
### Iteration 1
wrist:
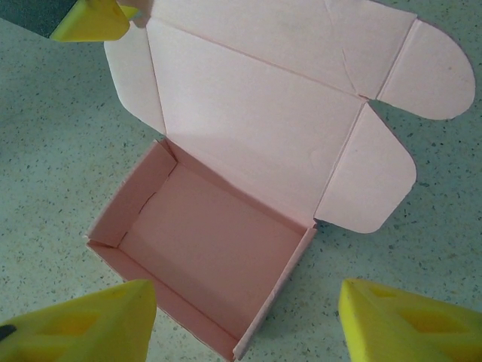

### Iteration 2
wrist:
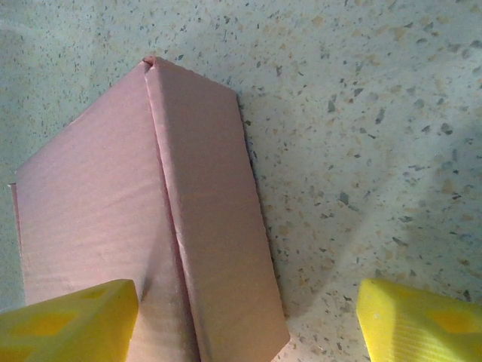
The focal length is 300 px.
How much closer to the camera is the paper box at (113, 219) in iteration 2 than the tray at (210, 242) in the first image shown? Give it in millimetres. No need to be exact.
156 mm

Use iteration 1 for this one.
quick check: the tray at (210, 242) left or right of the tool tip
Left


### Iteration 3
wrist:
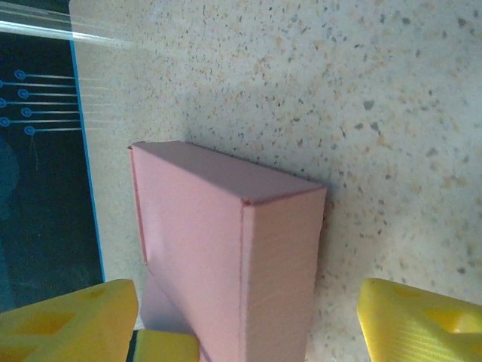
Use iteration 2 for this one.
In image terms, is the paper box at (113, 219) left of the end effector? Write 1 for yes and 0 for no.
1

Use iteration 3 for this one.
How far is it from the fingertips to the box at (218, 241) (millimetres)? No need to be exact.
37 mm

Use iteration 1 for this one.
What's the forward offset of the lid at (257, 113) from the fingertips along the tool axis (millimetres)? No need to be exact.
106 mm

